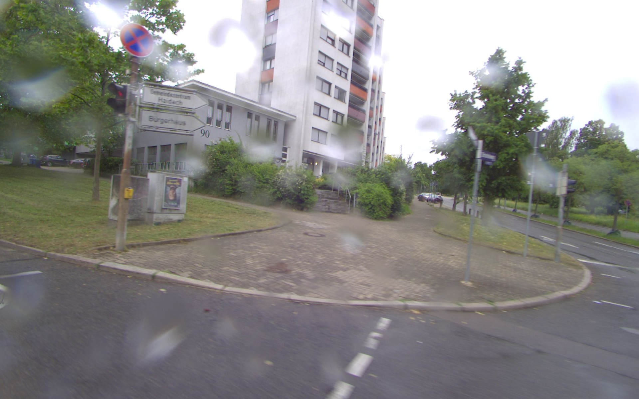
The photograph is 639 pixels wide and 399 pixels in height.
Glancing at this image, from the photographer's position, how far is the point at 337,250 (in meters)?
9.11

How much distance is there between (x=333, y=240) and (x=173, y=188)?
5.04m

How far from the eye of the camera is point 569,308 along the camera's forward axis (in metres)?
6.43

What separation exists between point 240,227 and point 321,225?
4.45 m

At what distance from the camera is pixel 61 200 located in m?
12.2

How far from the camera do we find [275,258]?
7.39 meters

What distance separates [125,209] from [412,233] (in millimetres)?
11524

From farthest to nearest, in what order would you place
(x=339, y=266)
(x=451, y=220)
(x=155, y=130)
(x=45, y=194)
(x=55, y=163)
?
(x=55, y=163)
(x=451, y=220)
(x=45, y=194)
(x=339, y=266)
(x=155, y=130)

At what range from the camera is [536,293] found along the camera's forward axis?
7058 mm

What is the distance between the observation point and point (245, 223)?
1111 centimetres

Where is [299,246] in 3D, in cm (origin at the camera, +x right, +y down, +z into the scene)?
(-59, 101, 916)

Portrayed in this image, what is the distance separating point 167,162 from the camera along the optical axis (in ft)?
98.8

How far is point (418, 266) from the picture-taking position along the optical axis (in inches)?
326

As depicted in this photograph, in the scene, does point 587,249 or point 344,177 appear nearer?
point 587,249

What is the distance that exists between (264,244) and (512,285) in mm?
6000

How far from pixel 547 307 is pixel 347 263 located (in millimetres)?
4065

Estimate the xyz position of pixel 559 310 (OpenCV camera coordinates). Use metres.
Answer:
(4.54, 1.88, 6.25)

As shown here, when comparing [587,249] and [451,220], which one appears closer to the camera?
[587,249]

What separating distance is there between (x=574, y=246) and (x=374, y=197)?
1112cm

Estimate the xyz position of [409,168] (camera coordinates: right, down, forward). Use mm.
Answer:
(10323, -4497, 38473)

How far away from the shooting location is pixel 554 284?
840 centimetres

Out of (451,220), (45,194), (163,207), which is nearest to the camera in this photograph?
(163,207)

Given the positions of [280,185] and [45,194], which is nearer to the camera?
[45,194]
